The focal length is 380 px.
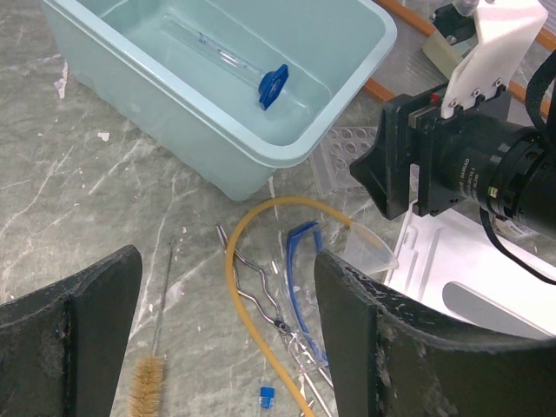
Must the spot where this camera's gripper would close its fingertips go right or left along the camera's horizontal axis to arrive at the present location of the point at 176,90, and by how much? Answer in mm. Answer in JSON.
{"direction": "left", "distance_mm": 52}

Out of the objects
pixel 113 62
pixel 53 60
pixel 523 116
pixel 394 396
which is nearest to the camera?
pixel 394 396

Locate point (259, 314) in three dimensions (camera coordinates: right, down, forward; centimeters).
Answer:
(-1.9, 10.3, 36.5)

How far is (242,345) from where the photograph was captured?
13.76 inches

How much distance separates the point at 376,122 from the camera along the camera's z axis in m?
0.51

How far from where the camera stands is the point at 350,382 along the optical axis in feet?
0.34

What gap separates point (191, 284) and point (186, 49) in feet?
0.95

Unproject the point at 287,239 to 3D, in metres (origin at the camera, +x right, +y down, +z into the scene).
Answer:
(0.010, 0.033, 0.402)

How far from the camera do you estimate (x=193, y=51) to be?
457 millimetres

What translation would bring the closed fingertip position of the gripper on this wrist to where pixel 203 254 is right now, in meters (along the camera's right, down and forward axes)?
(-0.054, 0.028, 0.223)

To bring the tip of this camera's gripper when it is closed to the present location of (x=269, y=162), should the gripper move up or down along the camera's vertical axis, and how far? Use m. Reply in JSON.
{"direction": "up", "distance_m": 0.051}

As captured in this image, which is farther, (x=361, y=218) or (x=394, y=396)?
(x=361, y=218)

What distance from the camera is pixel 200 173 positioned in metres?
0.39

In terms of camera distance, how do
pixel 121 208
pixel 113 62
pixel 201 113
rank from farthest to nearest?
pixel 121 208, pixel 113 62, pixel 201 113

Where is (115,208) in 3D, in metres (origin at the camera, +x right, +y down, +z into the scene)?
(-0.163, 0.000, 0.362)

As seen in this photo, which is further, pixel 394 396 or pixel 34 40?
pixel 34 40

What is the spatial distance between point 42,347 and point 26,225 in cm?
32.0

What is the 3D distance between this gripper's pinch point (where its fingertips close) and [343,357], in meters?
0.06

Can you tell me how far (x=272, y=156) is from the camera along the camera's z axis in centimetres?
26.4

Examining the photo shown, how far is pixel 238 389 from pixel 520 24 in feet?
1.11

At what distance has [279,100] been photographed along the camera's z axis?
1.505 feet

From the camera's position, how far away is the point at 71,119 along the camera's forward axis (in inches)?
15.04

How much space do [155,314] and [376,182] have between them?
23.1 centimetres

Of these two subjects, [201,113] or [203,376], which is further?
[203,376]

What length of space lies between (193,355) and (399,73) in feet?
1.52

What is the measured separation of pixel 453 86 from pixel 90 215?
32.3 centimetres

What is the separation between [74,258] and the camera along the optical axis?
0.33 m
